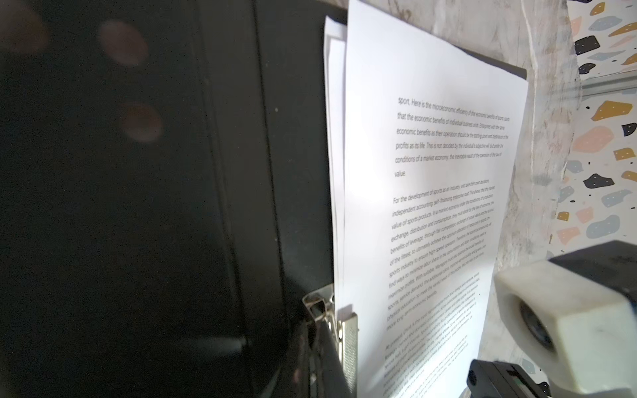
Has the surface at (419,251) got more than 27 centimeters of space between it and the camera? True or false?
false
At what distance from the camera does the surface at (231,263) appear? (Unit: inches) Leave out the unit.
2.9
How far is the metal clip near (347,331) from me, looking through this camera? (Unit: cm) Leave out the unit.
11.0
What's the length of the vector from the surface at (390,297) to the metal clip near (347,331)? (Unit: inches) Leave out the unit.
1.4
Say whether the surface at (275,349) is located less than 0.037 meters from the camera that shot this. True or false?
false
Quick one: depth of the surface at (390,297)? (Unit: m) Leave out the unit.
0.132
